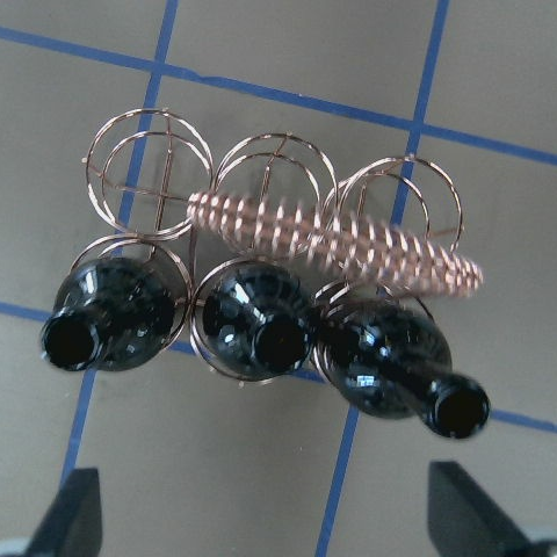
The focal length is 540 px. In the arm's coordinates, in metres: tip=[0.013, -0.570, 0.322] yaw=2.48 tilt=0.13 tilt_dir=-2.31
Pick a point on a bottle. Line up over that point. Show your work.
Bottle: at (384, 354)
Where the gripper would land: (232, 358)
Error right in the picture ~ 0.084 m
Error up in the picture ~ 0.020 m
Picture right, in the arm's axes = (cos(yaw), sin(yaw)) = (cos(2.48), sin(2.48)) = (-0.789, 0.614)
Picture up, in the arm's axes = (-sin(yaw), cos(yaw)) = (-0.614, -0.789)
Move = error right * picture right + error up * picture up = 0.084 * (-0.789, 0.614) + 0.020 * (-0.614, -0.789) = (-0.079, 0.036) m
Goal = tip + move = (0.013, -0.570) + (-0.079, 0.036) = (-0.066, -0.534) m
Distance to move = sqrt((-0.079)**2 + 0.036**2) = 0.087 m
Lined up before the move (within 0.02 m)? 0.087 >= 0.02, so no
